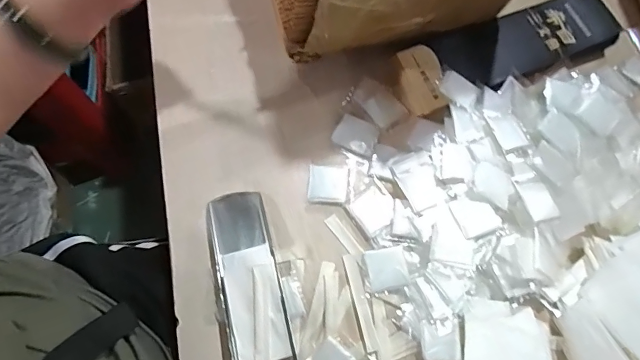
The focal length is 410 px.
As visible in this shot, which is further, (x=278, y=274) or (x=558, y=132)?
(x=558, y=132)

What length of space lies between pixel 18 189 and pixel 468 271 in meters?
0.79

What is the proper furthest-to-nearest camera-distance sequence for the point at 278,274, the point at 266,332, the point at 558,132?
1. the point at 558,132
2. the point at 278,274
3. the point at 266,332

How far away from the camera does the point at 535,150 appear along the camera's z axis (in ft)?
1.41

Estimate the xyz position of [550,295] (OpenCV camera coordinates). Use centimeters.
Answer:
(22.4, 11.2, 40.1)

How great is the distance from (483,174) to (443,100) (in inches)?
3.56

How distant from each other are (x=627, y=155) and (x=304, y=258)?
1.205 ft

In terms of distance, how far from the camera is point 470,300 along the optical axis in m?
0.39

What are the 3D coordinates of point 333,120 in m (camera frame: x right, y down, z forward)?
(0.014, -0.066, 0.457)

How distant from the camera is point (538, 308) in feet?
1.36

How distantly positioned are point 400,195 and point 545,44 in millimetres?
250

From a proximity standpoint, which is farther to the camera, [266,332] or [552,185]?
[552,185]

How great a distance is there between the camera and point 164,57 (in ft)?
1.56

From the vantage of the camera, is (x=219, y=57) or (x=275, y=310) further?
(x=219, y=57)

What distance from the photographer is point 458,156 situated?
16.43 inches

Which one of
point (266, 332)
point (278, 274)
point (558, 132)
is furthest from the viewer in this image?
point (558, 132)

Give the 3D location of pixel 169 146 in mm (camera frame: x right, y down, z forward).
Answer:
(-158, -35, 431)

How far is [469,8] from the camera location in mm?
446

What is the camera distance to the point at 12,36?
298mm

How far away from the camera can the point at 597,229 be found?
424 millimetres

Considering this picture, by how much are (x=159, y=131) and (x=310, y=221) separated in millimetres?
186

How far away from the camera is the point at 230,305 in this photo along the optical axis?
36.9 cm

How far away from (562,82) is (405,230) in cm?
24.9
